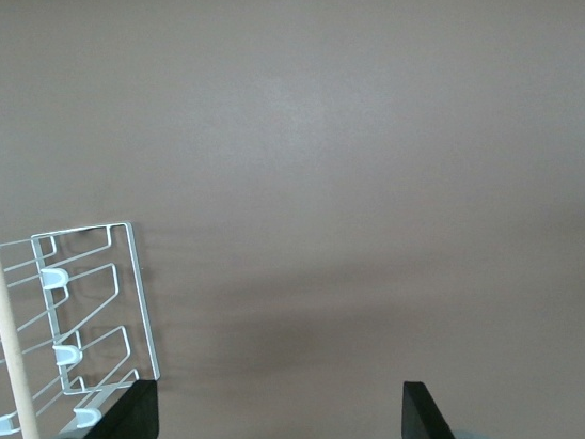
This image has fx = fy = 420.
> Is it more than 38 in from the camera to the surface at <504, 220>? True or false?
False
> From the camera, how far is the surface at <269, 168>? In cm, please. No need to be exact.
56 cm
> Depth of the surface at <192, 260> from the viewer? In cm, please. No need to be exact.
57 cm
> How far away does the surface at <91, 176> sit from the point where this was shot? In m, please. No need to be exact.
0.57 m
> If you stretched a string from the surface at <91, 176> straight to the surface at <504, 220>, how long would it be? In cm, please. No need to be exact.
56 cm
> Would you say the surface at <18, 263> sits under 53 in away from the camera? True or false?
True
